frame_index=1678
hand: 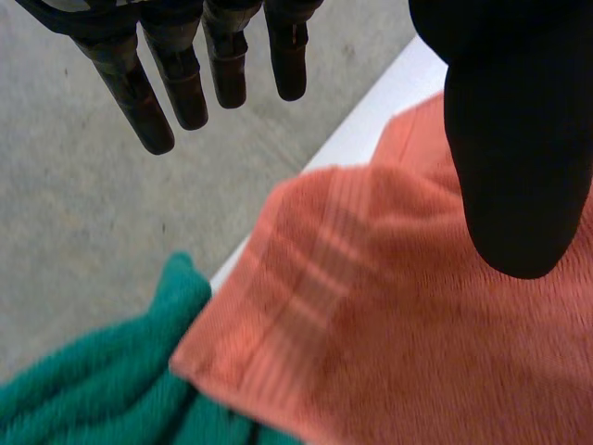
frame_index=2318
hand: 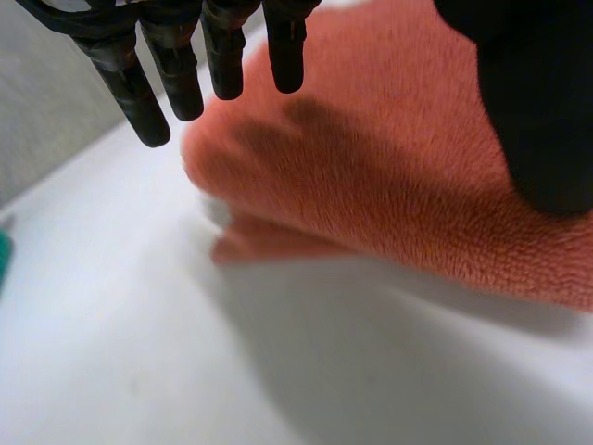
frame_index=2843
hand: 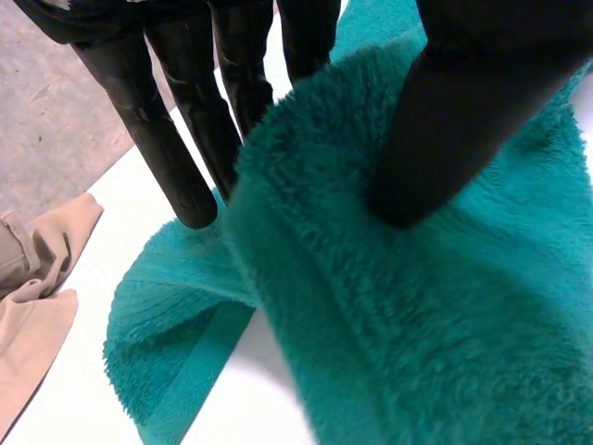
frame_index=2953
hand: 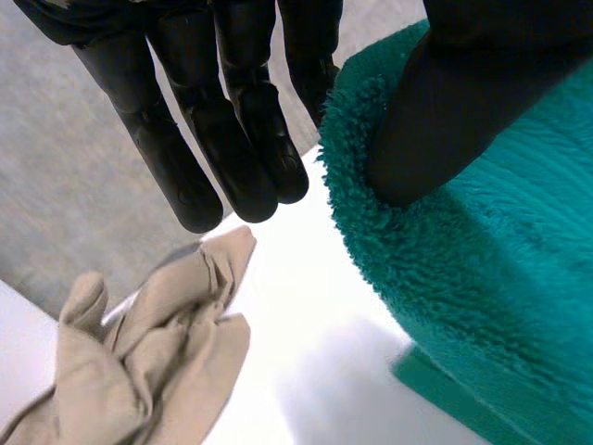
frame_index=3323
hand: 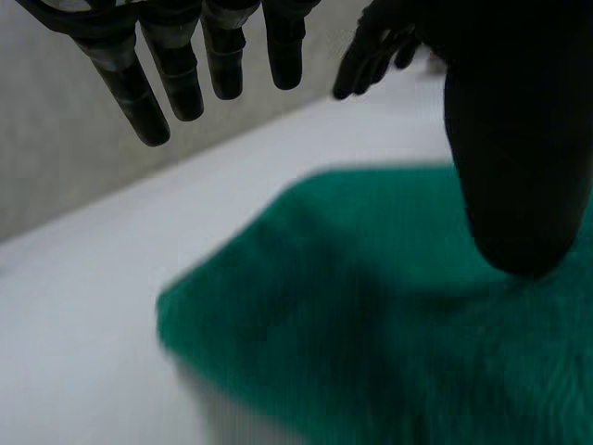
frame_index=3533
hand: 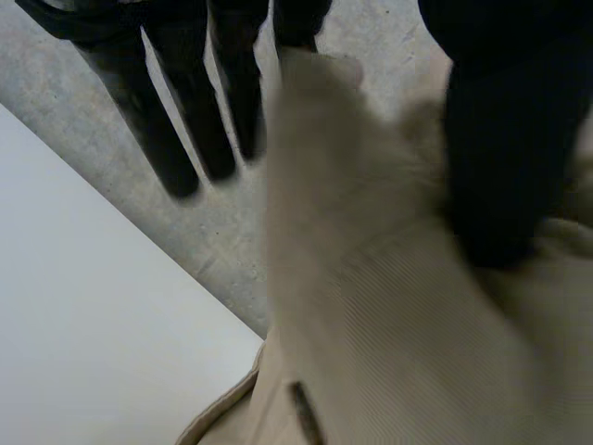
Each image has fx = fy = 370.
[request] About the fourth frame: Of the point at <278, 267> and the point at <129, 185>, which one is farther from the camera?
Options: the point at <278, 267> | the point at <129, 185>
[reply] the point at <129, 185>
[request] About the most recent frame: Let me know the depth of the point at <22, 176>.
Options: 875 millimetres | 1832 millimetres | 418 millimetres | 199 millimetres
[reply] 418 millimetres
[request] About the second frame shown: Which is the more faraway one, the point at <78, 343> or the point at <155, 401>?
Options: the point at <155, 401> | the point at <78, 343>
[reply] the point at <78, 343>
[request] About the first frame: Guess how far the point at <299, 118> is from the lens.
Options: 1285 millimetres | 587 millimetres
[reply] 587 millimetres
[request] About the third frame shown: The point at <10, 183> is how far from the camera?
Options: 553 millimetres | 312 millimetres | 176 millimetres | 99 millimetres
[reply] 553 millimetres
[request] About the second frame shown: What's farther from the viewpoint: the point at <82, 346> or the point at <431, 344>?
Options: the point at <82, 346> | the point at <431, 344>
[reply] the point at <82, 346>
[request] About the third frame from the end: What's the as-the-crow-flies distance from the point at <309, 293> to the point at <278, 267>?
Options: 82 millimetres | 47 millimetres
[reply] 82 millimetres
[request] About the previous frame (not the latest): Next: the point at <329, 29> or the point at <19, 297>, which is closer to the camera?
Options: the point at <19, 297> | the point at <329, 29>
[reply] the point at <19, 297>
